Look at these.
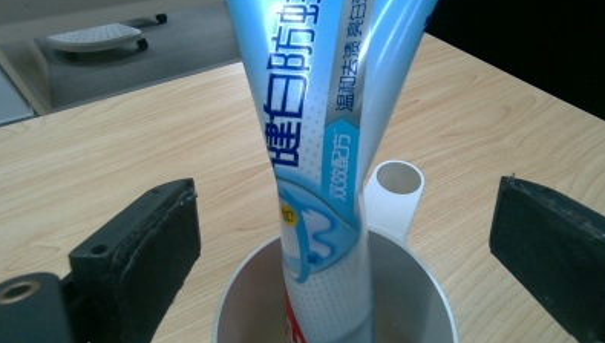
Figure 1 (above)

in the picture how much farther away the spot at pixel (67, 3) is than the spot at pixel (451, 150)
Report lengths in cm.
86.2
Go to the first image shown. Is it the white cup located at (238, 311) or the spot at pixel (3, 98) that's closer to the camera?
white cup located at (238, 311)
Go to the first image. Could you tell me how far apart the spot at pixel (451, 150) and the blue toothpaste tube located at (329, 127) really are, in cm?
26.4
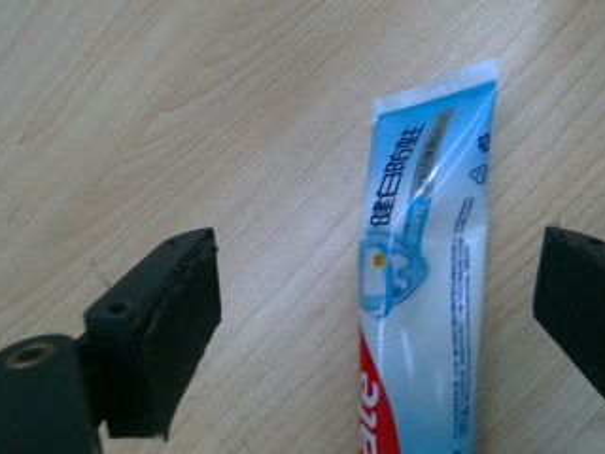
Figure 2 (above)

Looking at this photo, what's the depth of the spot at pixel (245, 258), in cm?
19.3
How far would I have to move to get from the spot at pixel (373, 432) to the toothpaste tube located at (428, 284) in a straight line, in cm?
5.6
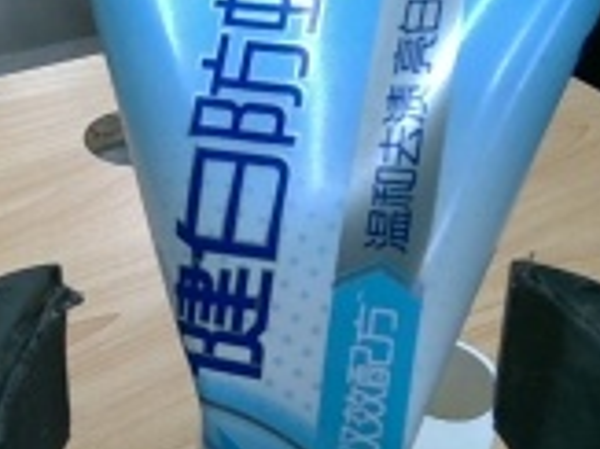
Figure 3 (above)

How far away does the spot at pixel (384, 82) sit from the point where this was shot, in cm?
7.3
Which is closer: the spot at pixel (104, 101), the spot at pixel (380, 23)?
spot at pixel (380, 23)
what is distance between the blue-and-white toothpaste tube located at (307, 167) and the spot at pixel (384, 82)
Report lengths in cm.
1.0
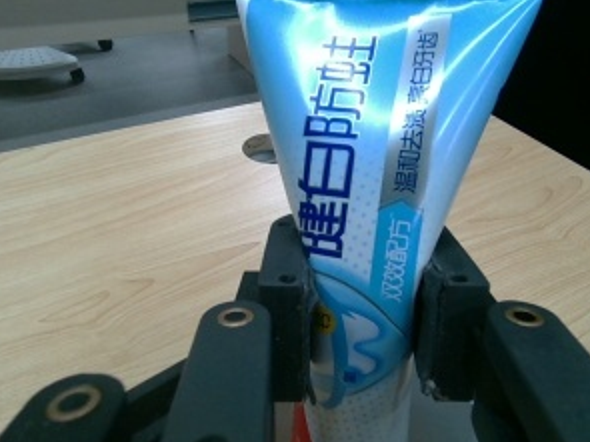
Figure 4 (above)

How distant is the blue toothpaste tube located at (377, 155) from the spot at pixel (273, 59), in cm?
2.6
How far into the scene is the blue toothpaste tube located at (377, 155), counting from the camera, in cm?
7.5
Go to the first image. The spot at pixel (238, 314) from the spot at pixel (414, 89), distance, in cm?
33.1
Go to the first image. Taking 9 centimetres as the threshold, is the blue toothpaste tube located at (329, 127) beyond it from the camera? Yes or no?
no
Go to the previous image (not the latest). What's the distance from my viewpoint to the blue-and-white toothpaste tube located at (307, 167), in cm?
7.2
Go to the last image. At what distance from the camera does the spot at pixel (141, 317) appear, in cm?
24.6
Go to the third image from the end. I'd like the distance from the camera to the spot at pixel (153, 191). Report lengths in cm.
20.9
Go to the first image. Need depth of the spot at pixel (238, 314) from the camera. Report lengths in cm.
11.7
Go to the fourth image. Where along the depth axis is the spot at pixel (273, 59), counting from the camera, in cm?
8.0
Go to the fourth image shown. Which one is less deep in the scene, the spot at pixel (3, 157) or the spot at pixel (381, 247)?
spot at pixel (381, 247)
